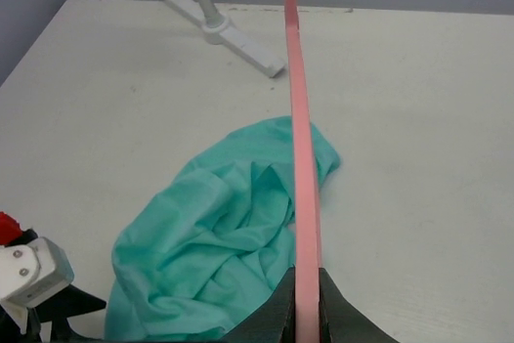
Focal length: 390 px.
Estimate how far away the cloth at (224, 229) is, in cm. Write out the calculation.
Actual span ≈ 21.2 cm
Opposite edges: (125, 229), (288, 229)
Span in the image = 288 - 125 = 163 px
Depth = focal length * actual span / span in the image = 390 * 21.2 / 163 = 50.7 cm
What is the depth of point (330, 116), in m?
0.598
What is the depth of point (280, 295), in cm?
11.6
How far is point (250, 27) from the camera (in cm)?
72.2
